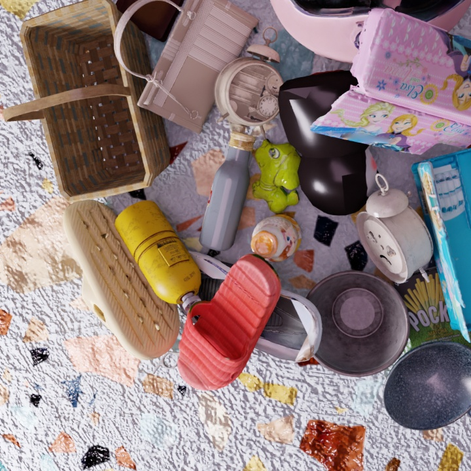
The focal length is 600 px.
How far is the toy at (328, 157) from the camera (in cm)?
76.8
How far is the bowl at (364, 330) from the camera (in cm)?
82.5
